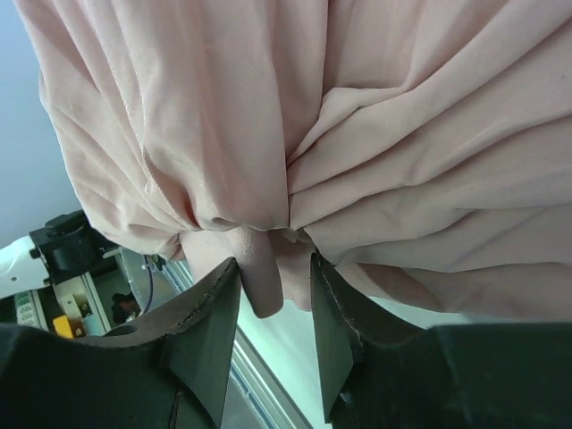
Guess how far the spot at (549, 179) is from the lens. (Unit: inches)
about 3.5 in
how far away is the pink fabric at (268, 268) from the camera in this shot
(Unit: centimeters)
about 15.2 cm
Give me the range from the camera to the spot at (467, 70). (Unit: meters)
about 0.087 m
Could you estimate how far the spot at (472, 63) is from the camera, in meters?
about 0.086 m
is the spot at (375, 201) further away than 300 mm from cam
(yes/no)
no
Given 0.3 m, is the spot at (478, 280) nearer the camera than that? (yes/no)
yes
